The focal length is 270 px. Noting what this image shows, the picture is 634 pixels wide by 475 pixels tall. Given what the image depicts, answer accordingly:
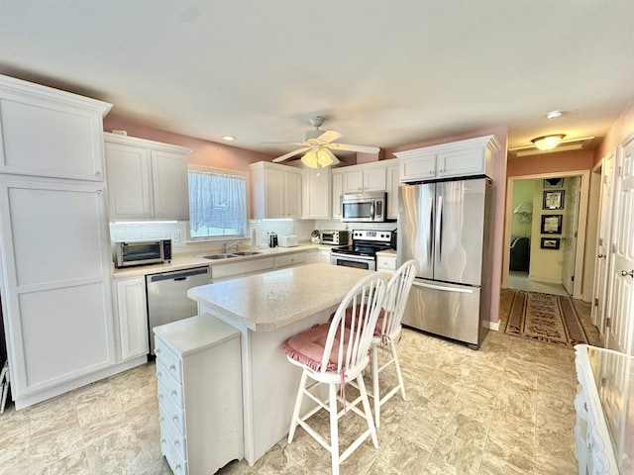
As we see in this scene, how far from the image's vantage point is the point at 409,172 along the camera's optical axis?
3.30 meters

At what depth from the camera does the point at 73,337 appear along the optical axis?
2.18 metres

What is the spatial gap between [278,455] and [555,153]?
5.78m

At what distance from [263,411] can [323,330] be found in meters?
0.57

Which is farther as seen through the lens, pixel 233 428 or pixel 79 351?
pixel 79 351

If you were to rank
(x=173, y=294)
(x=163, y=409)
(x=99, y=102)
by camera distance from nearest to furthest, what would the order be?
1. (x=163, y=409)
2. (x=99, y=102)
3. (x=173, y=294)

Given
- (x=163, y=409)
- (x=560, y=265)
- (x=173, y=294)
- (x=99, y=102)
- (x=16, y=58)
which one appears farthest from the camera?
(x=560, y=265)

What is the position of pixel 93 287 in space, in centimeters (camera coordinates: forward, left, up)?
(227, 187, -42)

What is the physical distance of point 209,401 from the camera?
1.37 meters

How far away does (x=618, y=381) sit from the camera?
1206 mm

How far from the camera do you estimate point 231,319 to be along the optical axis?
1463 millimetres

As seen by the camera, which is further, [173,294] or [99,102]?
[173,294]

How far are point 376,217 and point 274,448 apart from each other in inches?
120

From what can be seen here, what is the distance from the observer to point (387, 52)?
1716 millimetres

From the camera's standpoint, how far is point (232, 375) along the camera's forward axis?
57.5 inches

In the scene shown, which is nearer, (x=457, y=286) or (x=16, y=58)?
(x=16, y=58)

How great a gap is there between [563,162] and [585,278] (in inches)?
75.3

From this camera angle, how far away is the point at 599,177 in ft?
13.6

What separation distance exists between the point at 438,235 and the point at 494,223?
0.83 m

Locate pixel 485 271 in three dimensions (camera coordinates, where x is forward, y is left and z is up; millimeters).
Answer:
(2992, -1869, -378)

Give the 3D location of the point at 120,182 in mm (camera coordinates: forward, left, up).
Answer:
(2646, 1925, 538)

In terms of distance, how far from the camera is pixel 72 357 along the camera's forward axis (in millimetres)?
2186

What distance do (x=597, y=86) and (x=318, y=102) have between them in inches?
88.4
